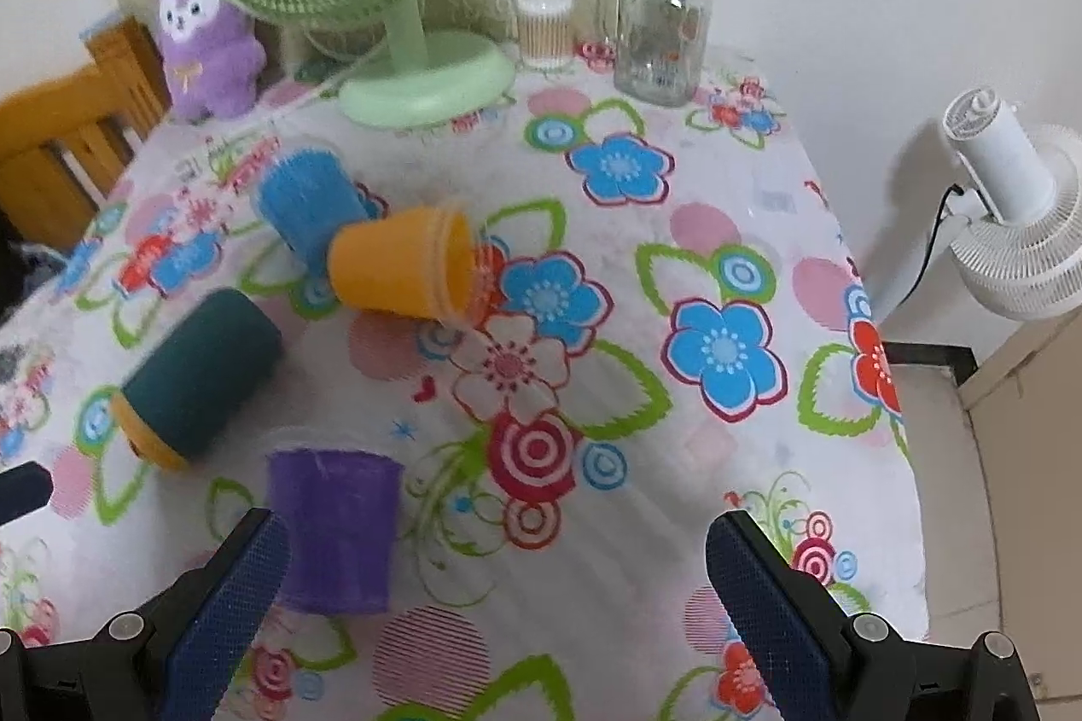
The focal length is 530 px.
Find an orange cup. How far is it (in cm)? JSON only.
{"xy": [408, 263], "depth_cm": 27.7}
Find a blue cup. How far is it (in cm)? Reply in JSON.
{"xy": [309, 198], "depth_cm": 31.8}
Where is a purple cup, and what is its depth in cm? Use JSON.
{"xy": [337, 502], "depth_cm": 21.9}
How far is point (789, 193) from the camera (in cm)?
36.8
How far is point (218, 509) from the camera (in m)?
0.278
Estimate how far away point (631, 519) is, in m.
0.259
